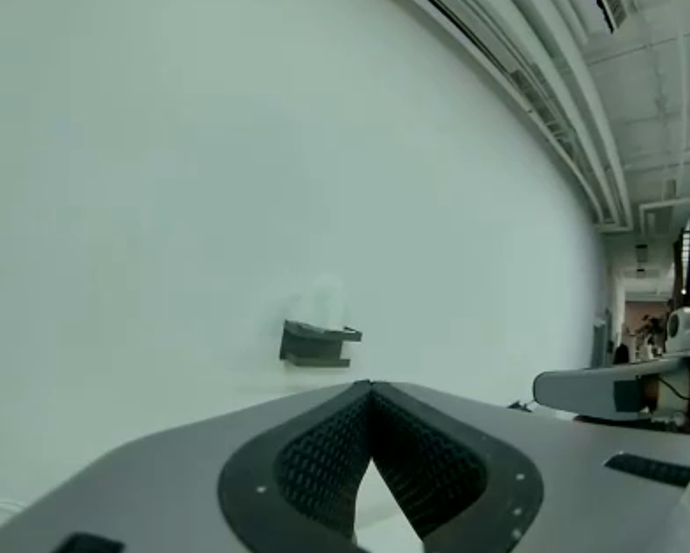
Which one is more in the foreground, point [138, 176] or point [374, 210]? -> point [138, 176]
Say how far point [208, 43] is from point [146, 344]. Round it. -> 73 cm
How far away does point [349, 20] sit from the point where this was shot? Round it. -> 71 cm
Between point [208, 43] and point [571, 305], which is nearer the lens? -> point [208, 43]
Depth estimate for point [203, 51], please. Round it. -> 50 cm
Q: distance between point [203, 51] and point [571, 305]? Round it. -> 276 cm
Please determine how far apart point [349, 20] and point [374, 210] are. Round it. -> 72 cm
